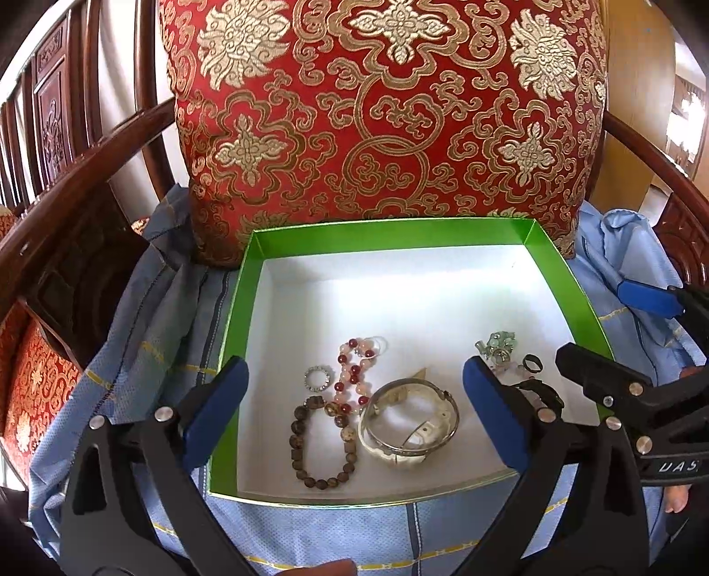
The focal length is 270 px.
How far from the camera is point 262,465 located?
0.162 metres

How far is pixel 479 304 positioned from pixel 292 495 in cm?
23.6

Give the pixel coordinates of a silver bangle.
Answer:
[409, 426]

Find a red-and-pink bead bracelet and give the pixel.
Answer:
(355,376)

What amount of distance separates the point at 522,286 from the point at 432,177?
16.1cm

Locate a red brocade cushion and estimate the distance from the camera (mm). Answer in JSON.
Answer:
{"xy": [381, 110], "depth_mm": 161}

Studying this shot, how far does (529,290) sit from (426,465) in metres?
0.201

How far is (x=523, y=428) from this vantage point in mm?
62

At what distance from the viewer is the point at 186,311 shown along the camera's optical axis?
0.227 metres

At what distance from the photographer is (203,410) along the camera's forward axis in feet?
0.225

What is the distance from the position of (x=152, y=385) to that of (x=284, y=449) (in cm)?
11.5

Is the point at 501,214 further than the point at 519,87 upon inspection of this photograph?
Yes

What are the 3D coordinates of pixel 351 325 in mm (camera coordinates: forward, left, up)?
(245, 3, -40)

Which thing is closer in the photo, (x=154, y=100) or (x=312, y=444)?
(x=312, y=444)

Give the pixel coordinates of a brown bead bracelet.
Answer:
(321,438)

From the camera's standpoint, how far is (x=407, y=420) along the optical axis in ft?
0.612

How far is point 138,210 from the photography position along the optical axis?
0.386 metres

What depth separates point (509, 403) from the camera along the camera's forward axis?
74mm

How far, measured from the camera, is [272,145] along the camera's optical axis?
17.9cm

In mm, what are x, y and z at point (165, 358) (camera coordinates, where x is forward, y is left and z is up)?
(176, 153, -62)

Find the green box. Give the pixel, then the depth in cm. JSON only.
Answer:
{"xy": [235, 318], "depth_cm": 17.4}

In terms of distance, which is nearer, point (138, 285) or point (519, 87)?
point (519, 87)
